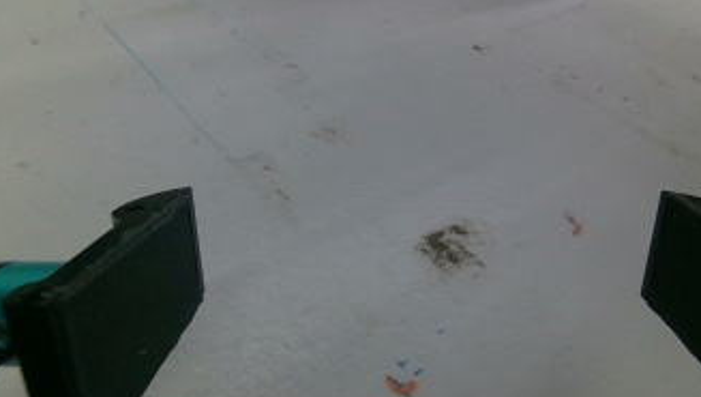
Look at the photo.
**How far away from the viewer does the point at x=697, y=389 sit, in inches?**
5.5 in

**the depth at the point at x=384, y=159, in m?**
0.197 m

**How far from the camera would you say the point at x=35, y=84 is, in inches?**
8.2 in

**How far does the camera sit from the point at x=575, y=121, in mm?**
234 mm

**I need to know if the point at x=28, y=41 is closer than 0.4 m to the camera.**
yep

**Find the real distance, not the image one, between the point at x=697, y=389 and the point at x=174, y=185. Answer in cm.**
18.8 cm

